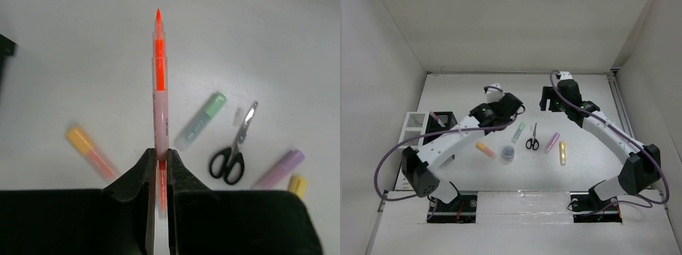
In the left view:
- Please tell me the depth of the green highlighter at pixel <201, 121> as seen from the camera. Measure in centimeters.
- Roughly 35 cm.
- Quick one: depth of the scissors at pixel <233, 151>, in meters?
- Roughly 0.37 m.
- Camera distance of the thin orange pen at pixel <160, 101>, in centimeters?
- Roughly 13 cm.
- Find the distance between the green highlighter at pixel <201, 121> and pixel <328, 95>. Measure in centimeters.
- Roughly 26 cm.
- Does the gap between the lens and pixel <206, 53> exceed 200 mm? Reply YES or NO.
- YES.
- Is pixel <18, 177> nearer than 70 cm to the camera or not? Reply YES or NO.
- YES.
